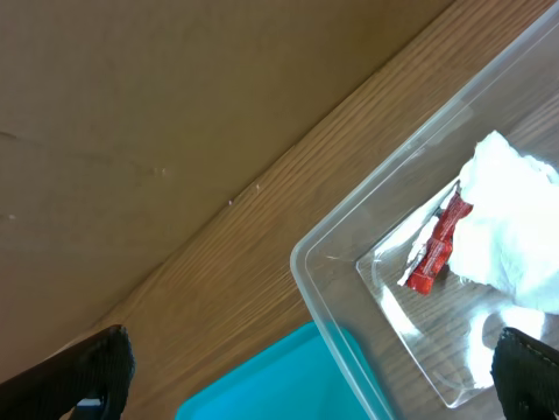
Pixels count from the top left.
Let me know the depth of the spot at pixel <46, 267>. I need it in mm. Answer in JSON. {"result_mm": 486}
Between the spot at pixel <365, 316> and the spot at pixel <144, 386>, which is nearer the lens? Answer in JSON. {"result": "spot at pixel <365, 316>"}
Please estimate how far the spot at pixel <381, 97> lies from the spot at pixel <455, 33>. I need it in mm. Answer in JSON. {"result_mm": 96}
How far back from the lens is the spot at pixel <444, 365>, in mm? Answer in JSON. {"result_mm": 323}
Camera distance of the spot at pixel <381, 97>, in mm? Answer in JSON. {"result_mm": 410}
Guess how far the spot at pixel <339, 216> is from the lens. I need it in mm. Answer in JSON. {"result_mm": 307}
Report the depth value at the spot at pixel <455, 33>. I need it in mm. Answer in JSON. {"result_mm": 369}
